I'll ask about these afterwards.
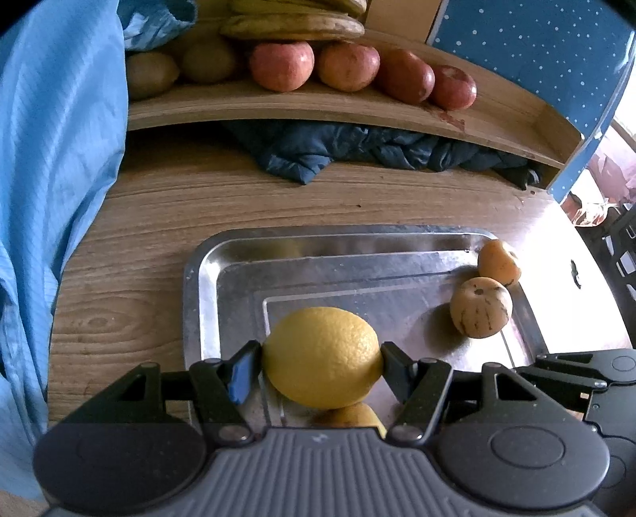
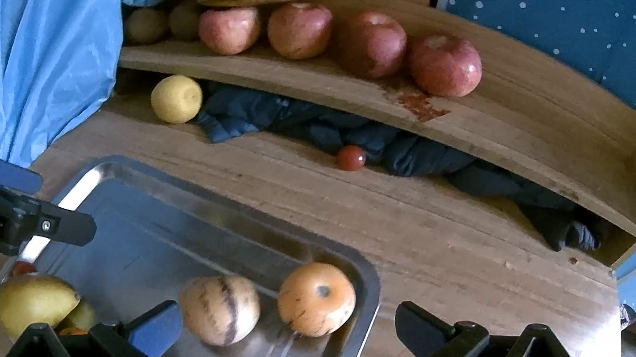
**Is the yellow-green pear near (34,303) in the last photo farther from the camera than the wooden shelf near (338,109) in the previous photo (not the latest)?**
no

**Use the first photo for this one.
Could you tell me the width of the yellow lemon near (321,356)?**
5.7 cm

